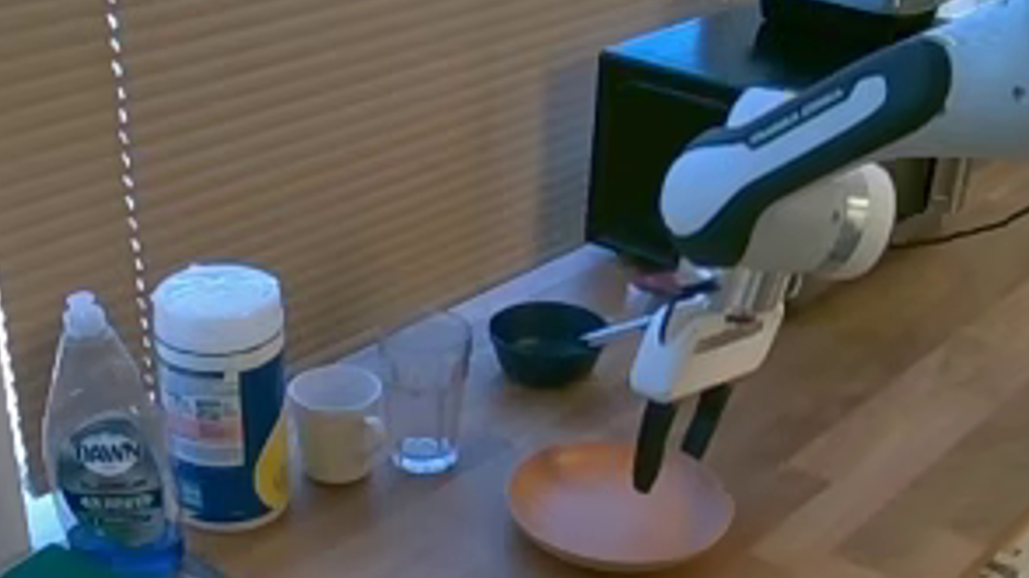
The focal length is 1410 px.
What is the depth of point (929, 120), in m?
0.87
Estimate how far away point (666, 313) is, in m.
1.11
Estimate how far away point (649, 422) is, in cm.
118.8
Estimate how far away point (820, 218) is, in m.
1.02
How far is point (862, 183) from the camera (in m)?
1.03
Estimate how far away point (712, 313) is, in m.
1.14
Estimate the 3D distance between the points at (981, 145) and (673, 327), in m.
0.30
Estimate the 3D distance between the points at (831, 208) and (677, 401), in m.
0.22
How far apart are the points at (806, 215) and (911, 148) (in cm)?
12.8
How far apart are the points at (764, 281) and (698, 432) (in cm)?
17.9
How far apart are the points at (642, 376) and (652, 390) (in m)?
0.01
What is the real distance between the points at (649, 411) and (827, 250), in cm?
21.3
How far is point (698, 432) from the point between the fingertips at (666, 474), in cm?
5.2
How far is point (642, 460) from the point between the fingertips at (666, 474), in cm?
5.7
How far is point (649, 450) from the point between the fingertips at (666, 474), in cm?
6.5
